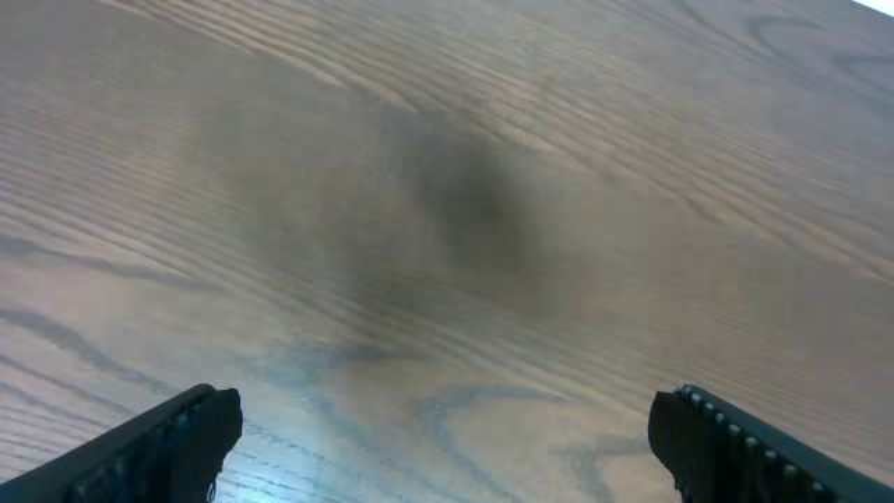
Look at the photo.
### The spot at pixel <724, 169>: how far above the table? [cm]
It's 0.0 cm up.

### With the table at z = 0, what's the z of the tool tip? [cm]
I'd estimate 21.4 cm.

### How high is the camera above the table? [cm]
It's 31.4 cm up.

